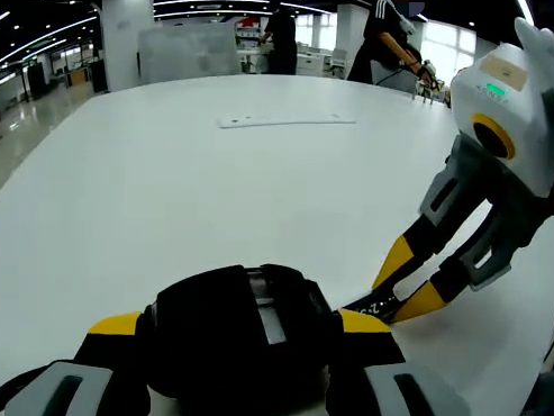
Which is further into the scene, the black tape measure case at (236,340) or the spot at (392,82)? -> spot at (392,82)
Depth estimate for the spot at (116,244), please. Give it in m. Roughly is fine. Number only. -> 0.18
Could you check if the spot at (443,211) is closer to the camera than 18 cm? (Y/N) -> Y.
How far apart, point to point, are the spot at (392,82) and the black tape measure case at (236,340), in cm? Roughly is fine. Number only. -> 156
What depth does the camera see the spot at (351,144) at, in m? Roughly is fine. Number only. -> 0.40
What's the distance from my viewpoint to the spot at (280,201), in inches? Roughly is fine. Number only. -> 10
